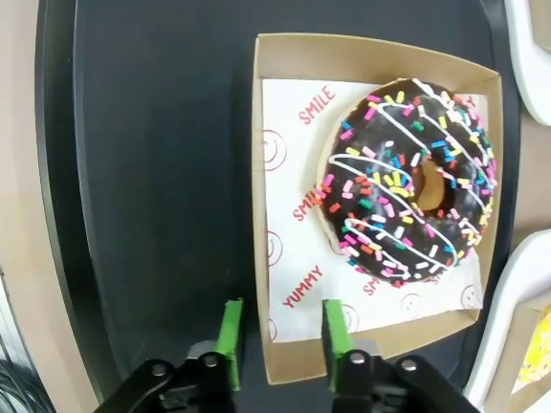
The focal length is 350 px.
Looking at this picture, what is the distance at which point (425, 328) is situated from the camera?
0.161 m

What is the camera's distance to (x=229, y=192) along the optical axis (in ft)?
0.515

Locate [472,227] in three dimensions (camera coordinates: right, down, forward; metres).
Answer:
(0.085, 0.008, 0.132)

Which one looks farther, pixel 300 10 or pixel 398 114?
pixel 300 10

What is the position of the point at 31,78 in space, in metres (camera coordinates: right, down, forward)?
(-0.108, -0.058, 0.118)

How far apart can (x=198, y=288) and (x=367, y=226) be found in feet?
0.285

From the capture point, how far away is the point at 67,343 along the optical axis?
0.484 feet

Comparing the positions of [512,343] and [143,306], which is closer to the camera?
[143,306]

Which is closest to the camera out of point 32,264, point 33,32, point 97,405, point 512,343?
point 33,32

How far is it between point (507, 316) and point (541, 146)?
5.50 inches

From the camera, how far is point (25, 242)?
0.435 feet

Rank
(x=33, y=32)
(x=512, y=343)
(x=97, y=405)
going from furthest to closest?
(x=512, y=343) > (x=97, y=405) > (x=33, y=32)

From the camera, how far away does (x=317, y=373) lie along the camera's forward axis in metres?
0.146

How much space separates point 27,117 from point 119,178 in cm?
5.3

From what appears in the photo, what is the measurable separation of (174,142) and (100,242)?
57mm

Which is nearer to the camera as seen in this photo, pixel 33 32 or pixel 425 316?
pixel 33 32

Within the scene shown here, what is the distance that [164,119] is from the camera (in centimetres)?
14.2

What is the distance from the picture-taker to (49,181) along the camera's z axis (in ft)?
0.402

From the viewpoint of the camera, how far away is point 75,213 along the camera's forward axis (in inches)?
5.36

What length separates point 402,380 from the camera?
0.284 ft

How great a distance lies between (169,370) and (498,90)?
18.2cm

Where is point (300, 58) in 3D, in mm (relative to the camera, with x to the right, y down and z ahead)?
(10, -56, 122)

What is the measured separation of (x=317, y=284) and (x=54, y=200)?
0.126 metres
